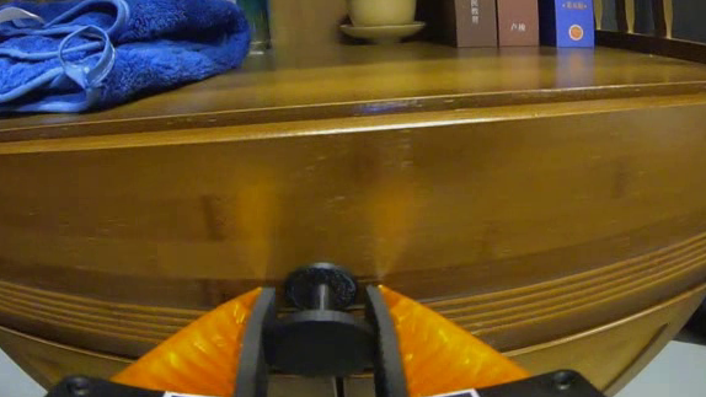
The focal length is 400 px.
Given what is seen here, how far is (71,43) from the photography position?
0.158 metres

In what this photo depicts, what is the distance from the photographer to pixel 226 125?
0.449ft

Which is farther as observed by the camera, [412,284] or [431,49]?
[431,49]

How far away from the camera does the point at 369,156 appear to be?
134mm

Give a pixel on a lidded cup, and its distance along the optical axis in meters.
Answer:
(380,5), 0.336 meters

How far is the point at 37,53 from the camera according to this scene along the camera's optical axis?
0.151 m

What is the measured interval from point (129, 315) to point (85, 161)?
0.085 metres

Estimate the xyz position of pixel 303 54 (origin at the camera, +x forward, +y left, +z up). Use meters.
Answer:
(0.316, 0.041, 0.138)

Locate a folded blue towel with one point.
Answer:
[86, 51]

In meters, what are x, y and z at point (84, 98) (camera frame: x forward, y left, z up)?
(0.148, 0.122, 0.047)

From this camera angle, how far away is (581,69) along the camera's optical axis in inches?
7.02

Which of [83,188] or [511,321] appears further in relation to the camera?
[511,321]

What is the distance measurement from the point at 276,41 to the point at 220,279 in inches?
14.80

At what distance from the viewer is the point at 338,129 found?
0.425ft

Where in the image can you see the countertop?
[389,87]

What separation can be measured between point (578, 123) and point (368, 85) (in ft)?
0.293

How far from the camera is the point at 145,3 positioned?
172 mm

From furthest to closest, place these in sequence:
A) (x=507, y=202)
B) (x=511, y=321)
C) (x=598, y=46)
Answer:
1. (x=598, y=46)
2. (x=511, y=321)
3. (x=507, y=202)

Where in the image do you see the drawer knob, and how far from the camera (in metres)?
[321, 285], 0.143 metres

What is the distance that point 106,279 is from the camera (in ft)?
0.492

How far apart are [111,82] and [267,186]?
0.090m
